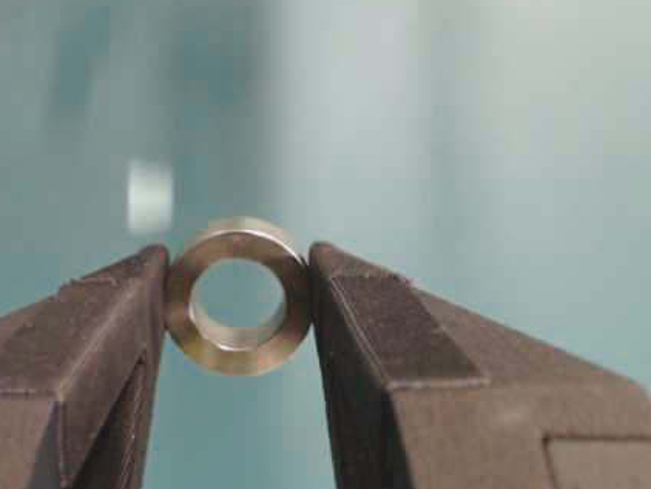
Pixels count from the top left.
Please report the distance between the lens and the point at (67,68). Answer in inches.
11.0 in or so.
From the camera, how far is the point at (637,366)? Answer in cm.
Roughly 27.2 cm from the viewpoint.
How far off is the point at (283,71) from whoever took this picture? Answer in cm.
Close to 29.2 cm.
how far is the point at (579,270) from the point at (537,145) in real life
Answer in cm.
That's roughly 4.0 cm.
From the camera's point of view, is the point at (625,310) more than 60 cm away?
nope
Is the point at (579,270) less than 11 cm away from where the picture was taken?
nope
